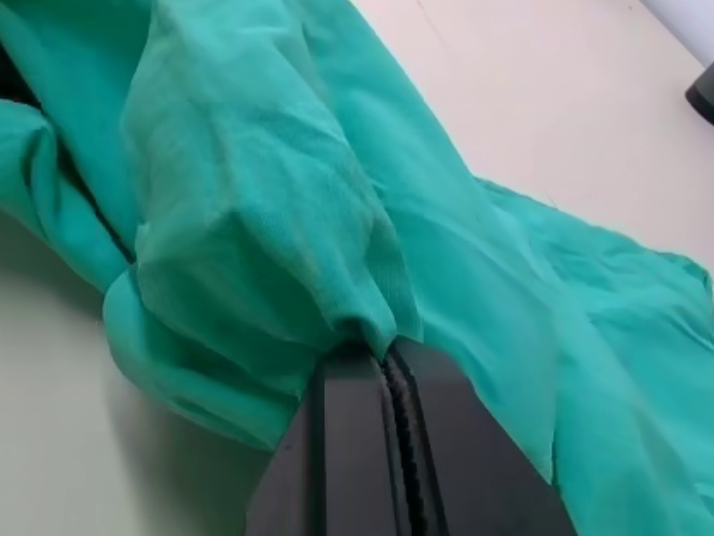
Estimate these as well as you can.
How far off is the spot at (301, 408) from the spot at (446, 224) (centimeters)? Tell me briefly. -> Approximately 7.5 centimeters.
Does the spot at (446, 224) lie beyond 30 centimeters of the camera? -> No
Which has the larger distance to the camera, the spot at (672, 233) or the spot at (422, 390)? Answer in a sentence. -> The more distant is the spot at (672, 233).
The spot at (183, 24) vs the spot at (699, 337): is the first one farther from the camera? -> No
In this picture, how far from the camera is the spot at (301, 408) (centimeters)? Tell me briefly. -> About 7.8 centimeters from the camera.
Report the depth value at the spot at (272, 497). (in centimeters) Tell me briefly. -> Depth: 6.4 centimeters.
how far the spot at (183, 24) from the spot at (672, 233)
(in centimeters) Tell me briefly. -> Around 36.6 centimeters, point to point.
